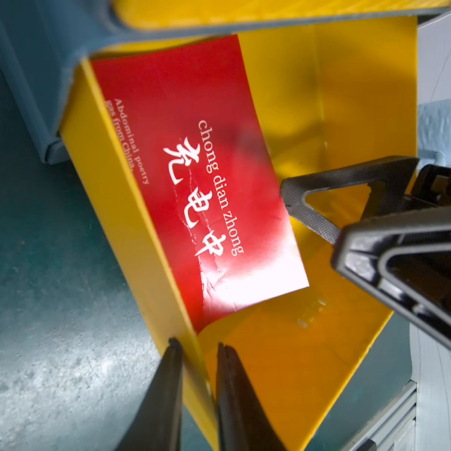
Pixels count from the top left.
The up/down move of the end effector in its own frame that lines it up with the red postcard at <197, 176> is 5.3 centimetres up.
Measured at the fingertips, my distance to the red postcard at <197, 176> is 7.1 centimetres.
